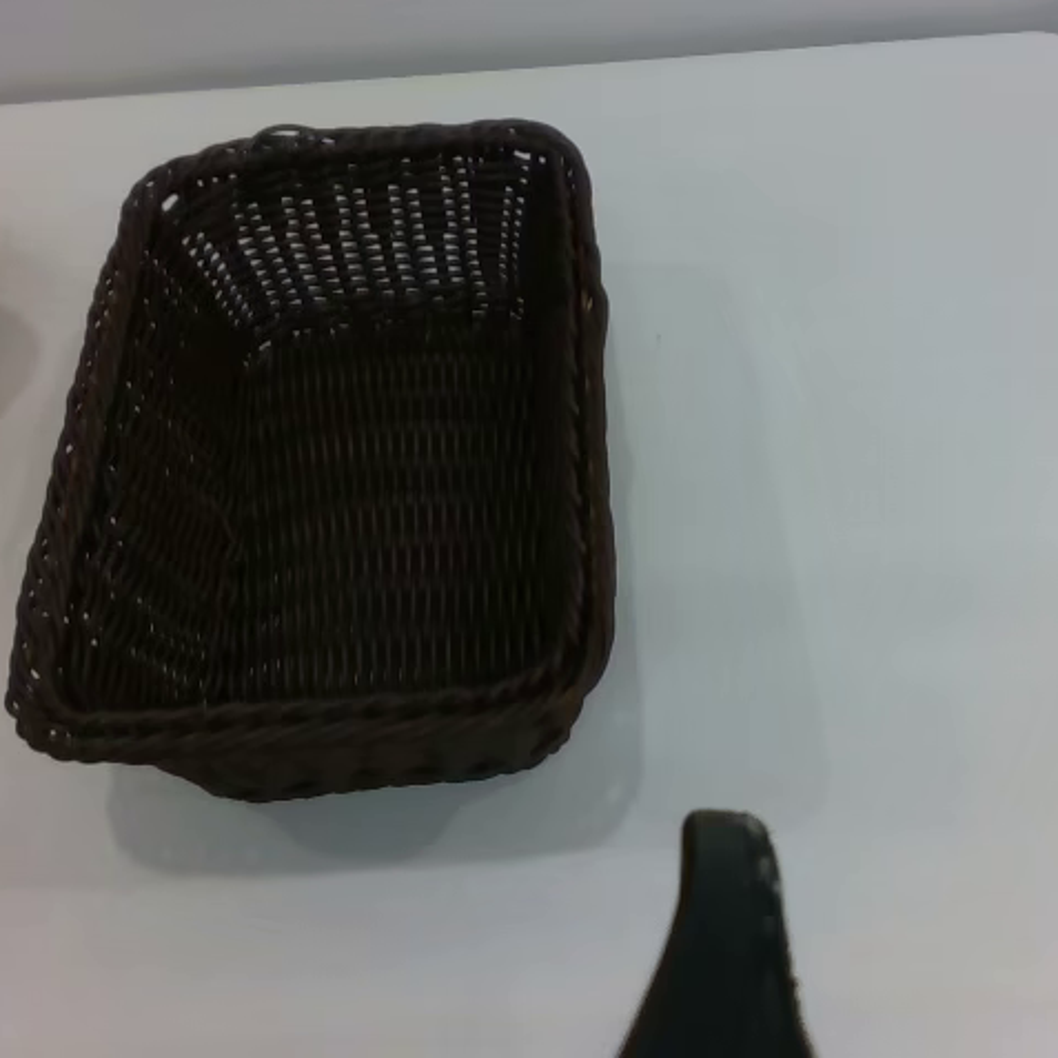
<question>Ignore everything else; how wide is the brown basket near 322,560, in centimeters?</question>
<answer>19.5 centimeters</answer>
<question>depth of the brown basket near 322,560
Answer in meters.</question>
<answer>0.551 meters</answer>
